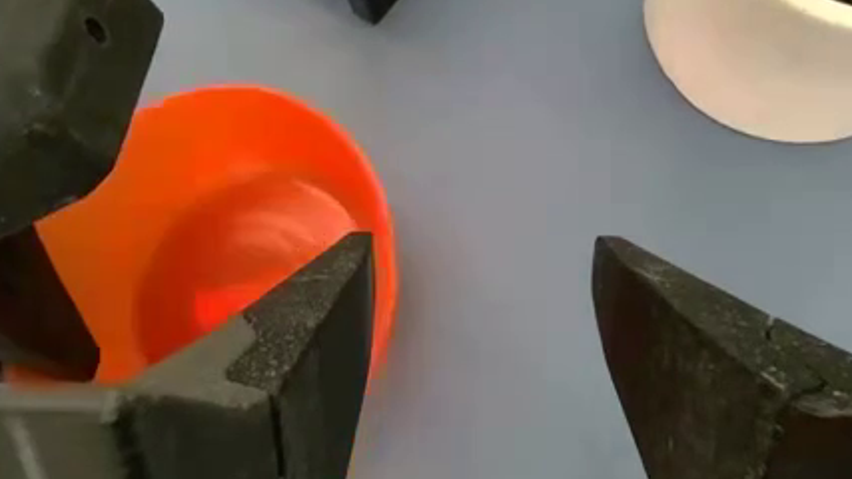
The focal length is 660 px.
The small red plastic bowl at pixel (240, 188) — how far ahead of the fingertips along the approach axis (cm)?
10.6
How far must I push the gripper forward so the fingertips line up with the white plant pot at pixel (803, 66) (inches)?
3.1
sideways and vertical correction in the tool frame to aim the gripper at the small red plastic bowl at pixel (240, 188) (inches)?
2.9 left, 1.3 down
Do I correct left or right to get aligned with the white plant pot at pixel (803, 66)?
right
